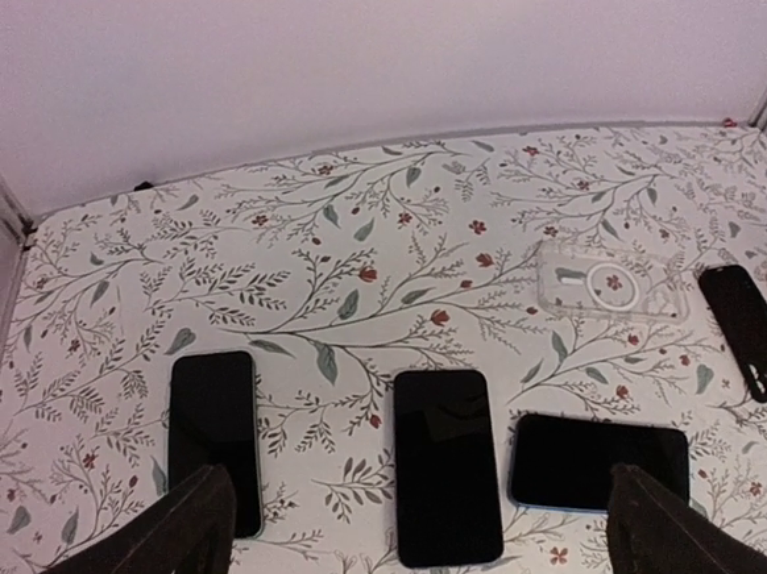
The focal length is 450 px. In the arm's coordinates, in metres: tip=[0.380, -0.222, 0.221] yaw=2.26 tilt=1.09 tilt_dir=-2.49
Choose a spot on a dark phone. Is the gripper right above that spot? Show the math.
Dark phone: at (757, 341)
Spot straight below the gripper: (396, 538)
Gap right in the image ≈ 0.353 m
Gap up in the image ≈ 0.144 m
Image right, in the arm's axes = (cos(yaw), sin(yaw)) = (cos(2.26), sin(2.26)) = (-0.636, 0.772)
Image up, in the arm's axes = (-sin(yaw), cos(yaw)) = (-0.772, -0.636)
Move = gap right × image right + gap up × image up = 0.353 × (-0.636, 0.772) + 0.144 × (-0.772, -0.636) = (-0.336, 0.181) m
Goal = tip + move = (0.380, -0.222) + (-0.336, 0.181) = (0.044, -0.041) m
Distance to move = √((-0.336)² + 0.181²) = 0.382 m
Lined up (within 0.02 m)? 0.382 ≥ 0.02, so no
